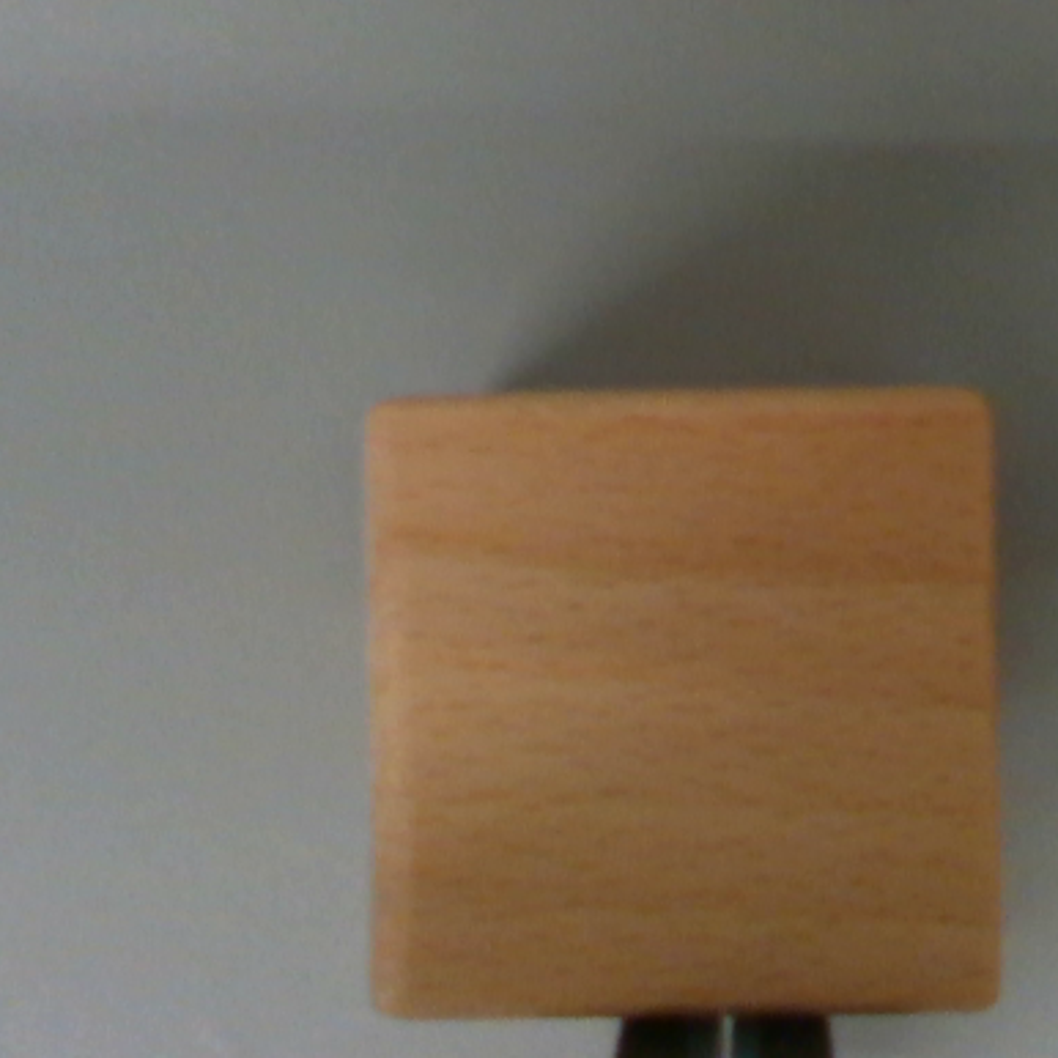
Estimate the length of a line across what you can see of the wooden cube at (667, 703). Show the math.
Real size ≈ 4.4 cm
Edges: (373, 707), (995, 699)
Apparent size = √((995 − 373)² + (707 − 699)²) = 622 px
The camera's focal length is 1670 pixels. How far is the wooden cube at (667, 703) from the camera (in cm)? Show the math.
Distance = focal length × real size / apparent size = 1670 × 4.4 / 622 = 11.8 cm
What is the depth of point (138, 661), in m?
0.16
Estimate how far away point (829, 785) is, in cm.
11.8
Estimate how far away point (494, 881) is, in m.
0.12
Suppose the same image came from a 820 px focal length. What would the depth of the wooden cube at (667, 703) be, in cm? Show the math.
Distance = focal length × real size / apparent size = 820 × 4.4 / 622 = 5.8 cm
